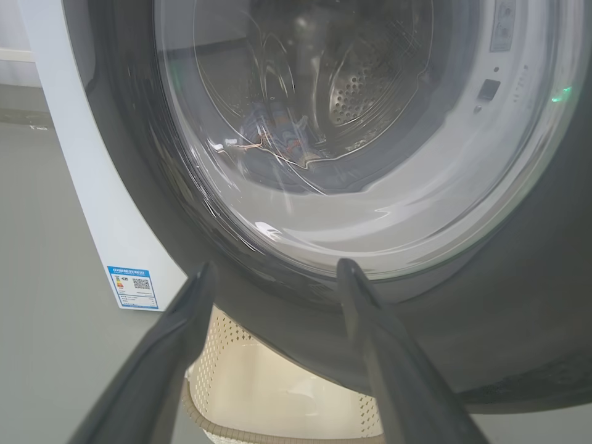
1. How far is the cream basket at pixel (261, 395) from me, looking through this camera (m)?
Its depth is about 0.485m.
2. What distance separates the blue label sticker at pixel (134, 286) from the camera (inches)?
19.6in or so.
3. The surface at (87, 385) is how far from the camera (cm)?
I'd estimate 44.5cm.
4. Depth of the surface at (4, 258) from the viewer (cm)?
Roughly 59.4cm from the viewpoint.
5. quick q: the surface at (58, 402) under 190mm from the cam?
no
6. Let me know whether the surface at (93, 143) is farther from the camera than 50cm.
no
